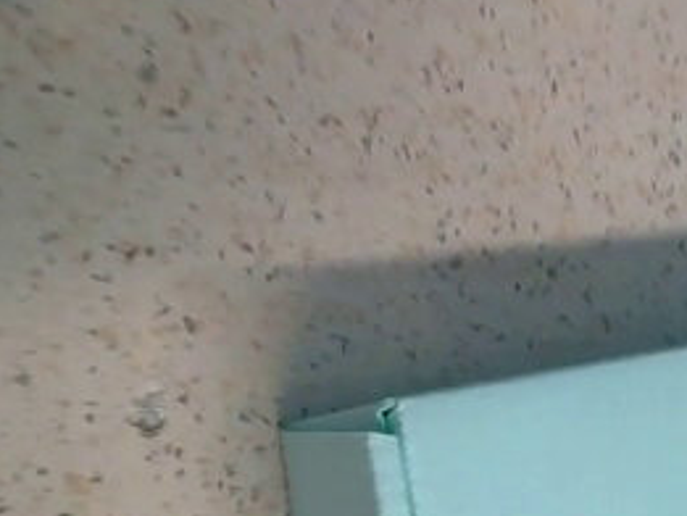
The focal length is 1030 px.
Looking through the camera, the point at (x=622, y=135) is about 28 centimetres away.
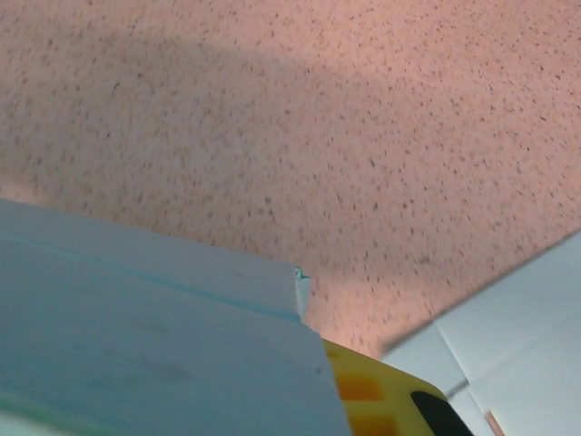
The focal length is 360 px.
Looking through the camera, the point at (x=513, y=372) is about 21 centimetres away.
